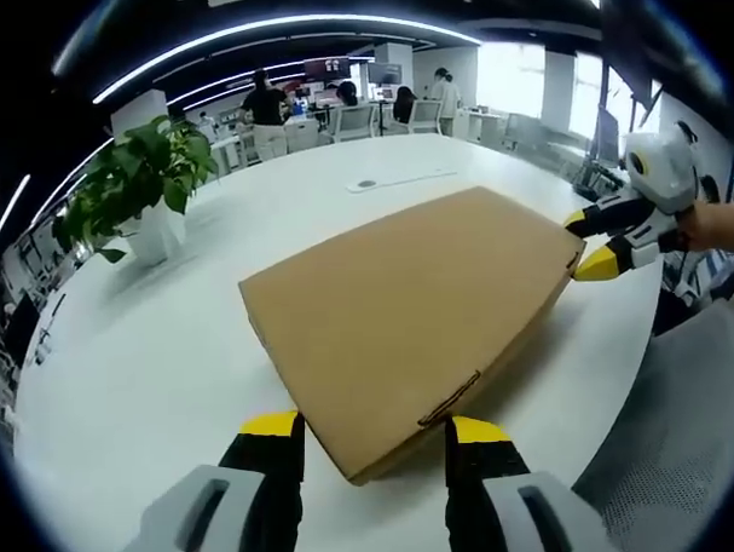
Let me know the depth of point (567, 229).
8.3 inches.
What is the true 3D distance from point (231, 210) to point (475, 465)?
25.4 inches.
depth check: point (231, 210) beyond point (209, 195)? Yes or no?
No.
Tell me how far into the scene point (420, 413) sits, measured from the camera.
3.8 inches.
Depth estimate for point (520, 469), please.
2.1 inches.
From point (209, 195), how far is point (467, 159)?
33.2 inches.
